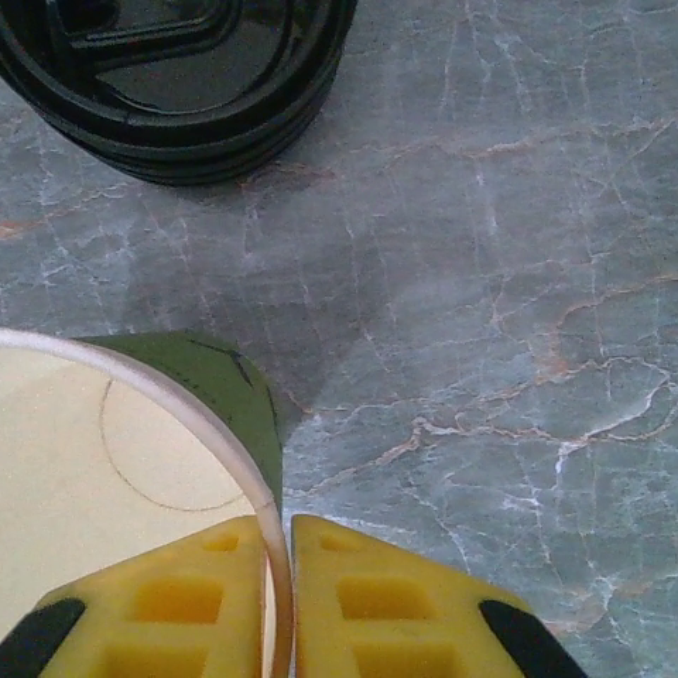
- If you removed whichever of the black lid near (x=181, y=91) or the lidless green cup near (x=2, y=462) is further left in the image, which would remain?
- The black lid
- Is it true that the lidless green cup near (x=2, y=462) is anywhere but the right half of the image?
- Yes
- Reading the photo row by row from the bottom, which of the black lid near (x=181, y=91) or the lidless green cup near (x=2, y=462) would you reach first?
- The lidless green cup
